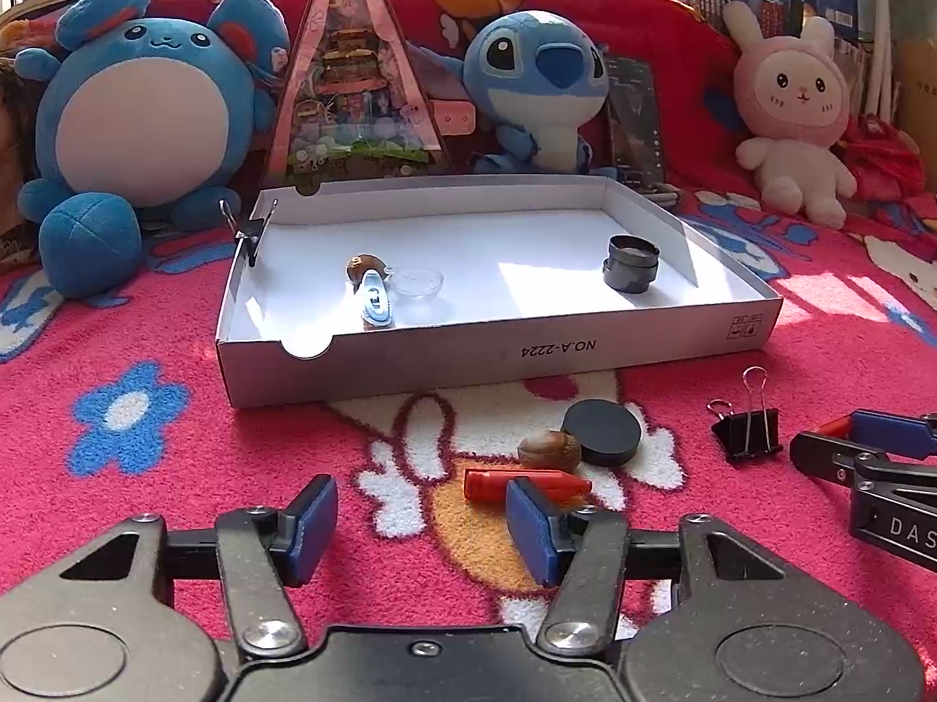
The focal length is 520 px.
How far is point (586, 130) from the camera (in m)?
0.510
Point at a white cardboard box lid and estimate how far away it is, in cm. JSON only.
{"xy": [497, 351], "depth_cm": 22.1}
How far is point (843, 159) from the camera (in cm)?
49.7
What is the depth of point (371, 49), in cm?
38.7
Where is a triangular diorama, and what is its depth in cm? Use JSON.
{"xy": [353, 78], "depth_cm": 40.1}
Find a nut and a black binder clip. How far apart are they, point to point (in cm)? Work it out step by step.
Nut: at (549, 448), depth ~ 18.1 cm
Black binder clip: at (250, 230), depth ~ 29.6 cm
Gap across the image ~ 18.8 cm
Depth gap = 29.6 - 18.1 = 11.5 cm
Total distance = sqrt(gap across the image**2 + depth gap**2) = sqrt(18.8**2 + 11.5**2) = 22.0 cm
